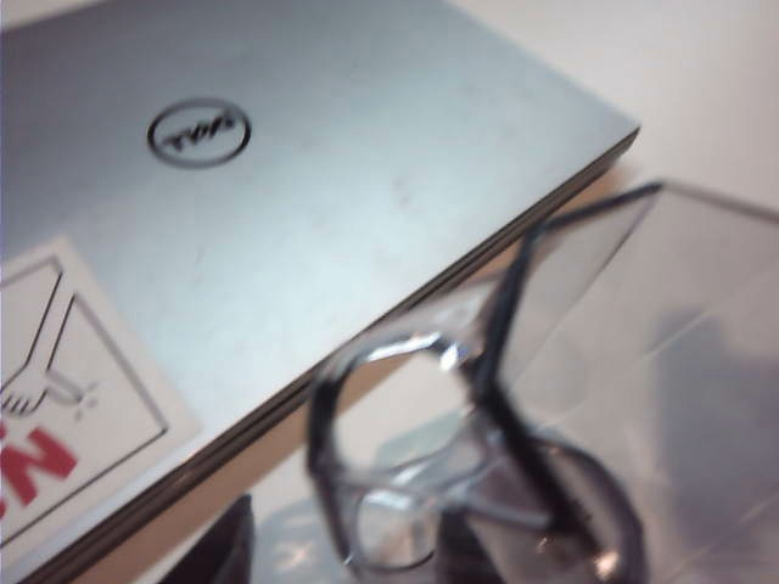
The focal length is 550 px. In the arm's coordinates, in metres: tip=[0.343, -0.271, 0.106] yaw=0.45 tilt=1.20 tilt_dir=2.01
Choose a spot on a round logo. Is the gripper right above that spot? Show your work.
Round logo: pixel (199, 133)
Where the gripper would land: below the picture
Offset right in the picture ~ -0.074 m
Offset up in the picture ~ 0.161 m
Picture right, in the arm's axes = (cos(yaw), sin(yaw)) = (cos(0.45), sin(0.45)) = (0.900, 0.435)
Picture up, in the arm's axes = (-sin(yaw), cos(yaw)) = (-0.435, 0.900)
Move = offset right * picture right + offset up * picture up = -0.074 * (0.900, 0.435) + 0.161 * (-0.435, 0.900) = (-0.137, 0.113) m
New position = tip + move = (0.343, -0.271) + (-0.137, 0.113) = (0.206, -0.158) m
Distance to move = sqrt((-0.137)**2 + 0.113**2) = 0.178 m
Lined up (within 0.02 m)? 0.178 >= 0.02, so no
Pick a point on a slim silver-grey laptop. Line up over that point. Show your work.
Slim silver-grey laptop: pixel (265, 173)
Where the gripper would land: below the picture
Offset right in the picture ~ -0.044 m
Offset up in the picture ~ 0.143 m
Picture right, in the arm's axes = (cos(yaw), sin(yaw)) = (cos(0.45), sin(0.45)) = (0.900, 0.435)
Picture up, in the arm's axes = (-sin(yaw), cos(yaw)) = (-0.435, 0.900)
Move = offset right * picture right + offset up * picture up = -0.044 * (0.900, 0.435) + 0.143 * (-0.435, 0.900) = (-0.102, 0.110) m
New position = tip + move = (0.343, -0.271) + (-0.102, 0.110) = (0.241, -0.161) m
Distance to move = sqrt((-0.102)**2 + 0.110**2) = 0.150 m
Lined up before the move (within 0.02 m)? 0.150 >= 0.02, so no
